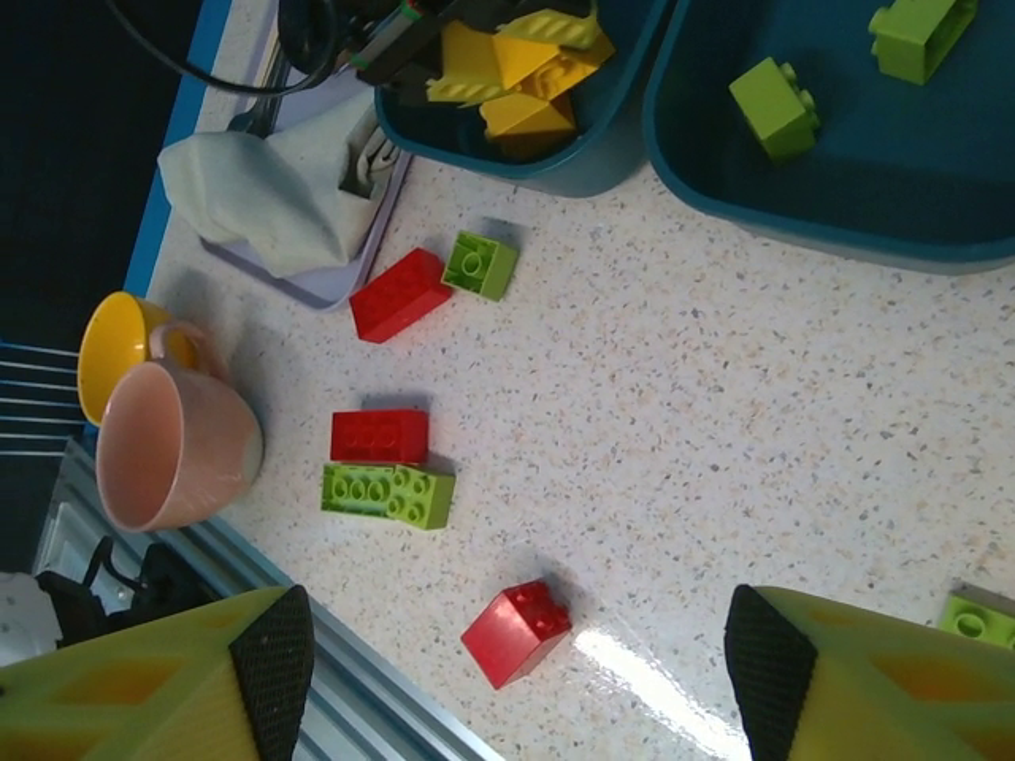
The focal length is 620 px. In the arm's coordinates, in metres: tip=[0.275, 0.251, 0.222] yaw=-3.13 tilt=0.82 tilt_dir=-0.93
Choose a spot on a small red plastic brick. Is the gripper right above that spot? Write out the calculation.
Small red plastic brick: pixel (524, 625)
Spot straight below the gripper: (779, 535)
Offset right in the image ≈ -0.113 m
Offset up in the image ≈ -0.044 m
Image right, in the arm's axes = (cos(yaw), sin(yaw)) = (cos(-3.13), sin(-3.13)) = (-1.000, -0.012)
Image up, in the arm's axes = (-sin(yaw), cos(yaw)) = (0.012, -1.000)
Move = offset right × image right + offset up × image up = -0.113 × (-1.000, -0.012) + (-0.044) × (0.012, -1.000) = (0.112, 0.045) m
Target = tip + move = (0.275, 0.251) + (0.112, 0.045) = (0.387, 0.296) m
Length of the move = √(0.112² + 0.045²) = 0.121 m
Lined up (within 0.02 m)? 0.121 ≥ 0.02, so no
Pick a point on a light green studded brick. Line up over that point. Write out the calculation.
Light green studded brick: pixel (421, 495)
Spot straight below the gripper: (779, 535)
Offset right in the image ≈ -0.186 m
Offset up in the image ≈ 0.018 m
Image right, in the arm's axes = (cos(yaw), sin(yaw)) = (cos(-3.13), sin(-3.13)) = (-1.000, -0.012)
Image up, in the arm's axes = (-sin(yaw), cos(yaw)) = (0.012, -1.000)
Move = offset right × image right + offset up × image up = -0.186 × (-1.000, -0.012) + 0.018 × (0.012, -1.000) = (0.186, -0.016) m
Target = tip + move = (0.275, 0.251) + (0.186, -0.016) = (0.461, 0.235) m
Length of the move = √(0.186² + (-0.016)²) = 0.187 m
Lined up before moving (within 0.02 m)? 0.187 ≥ 0.02, so no
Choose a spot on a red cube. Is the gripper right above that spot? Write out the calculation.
Red cube: pixel (368, 435)
Spot straight below the gripper: (779, 535)
Offset right in the image ≈ -0.229 m
Offset up in the image ≈ 0.056 m
Image right, in the arm's axes = (cos(yaw), sin(yaw)) = (cos(-3.13), sin(-3.13)) = (-1.000, -0.012)
Image up, in the arm's axes = (-sin(yaw), cos(yaw)) = (0.012, -1.000)
Move = offset right × image right + offset up × image up = -0.229 × (-1.000, -0.012) + 0.056 × (0.012, -1.000) = (0.230, -0.053) m
Target = tip + move = (0.275, 0.251) + (0.230, -0.053) = (0.505, 0.198) m
Length of the move = √(0.230² + (-0.053)²) = 0.236 m
Lined up (within 0.02 m)? 0.236 ≥ 0.02, so no
